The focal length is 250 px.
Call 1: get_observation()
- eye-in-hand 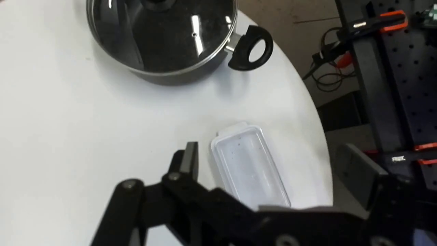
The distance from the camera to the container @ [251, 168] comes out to forty-eight centimetres.
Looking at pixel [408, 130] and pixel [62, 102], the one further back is pixel [62, 102].
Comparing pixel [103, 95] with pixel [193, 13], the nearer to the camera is pixel [193, 13].
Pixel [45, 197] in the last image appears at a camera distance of fifty centimetres.
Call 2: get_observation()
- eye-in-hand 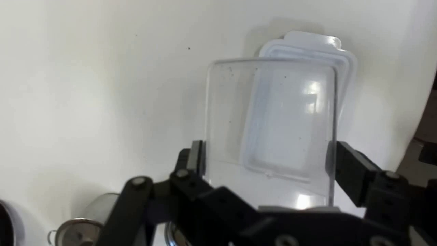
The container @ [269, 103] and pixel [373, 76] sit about thirteen centimetres from each other.
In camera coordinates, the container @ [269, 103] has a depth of twenty-four centimetres.
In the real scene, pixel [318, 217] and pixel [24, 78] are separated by forty-one centimetres, point to point.
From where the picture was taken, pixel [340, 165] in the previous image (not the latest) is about fifteen centimetres away.
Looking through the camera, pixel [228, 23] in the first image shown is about forty-two centimetres away.
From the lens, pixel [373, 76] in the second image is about twenty-eight centimetres away.
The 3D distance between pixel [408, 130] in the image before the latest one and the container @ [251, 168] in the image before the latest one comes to twenty-six centimetres.
